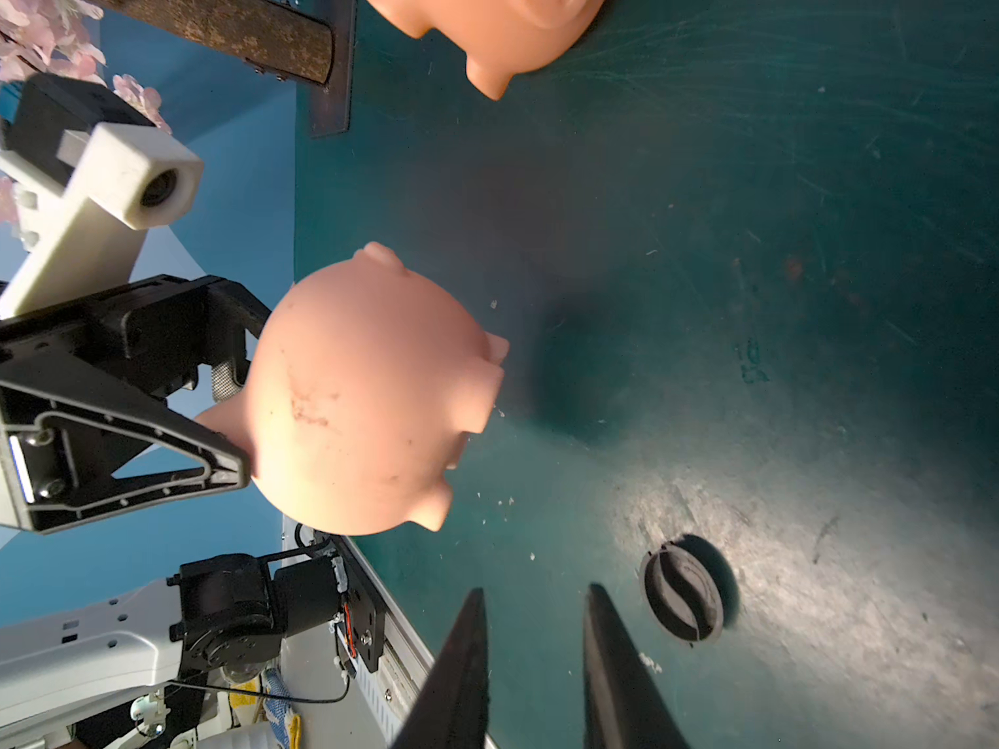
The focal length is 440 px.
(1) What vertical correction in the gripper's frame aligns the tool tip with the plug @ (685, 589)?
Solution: It's 6.5 centimeters down.
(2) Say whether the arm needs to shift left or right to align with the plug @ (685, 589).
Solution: I'd say right.
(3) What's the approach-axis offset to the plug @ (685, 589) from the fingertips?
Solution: 5.9 centimeters ahead.
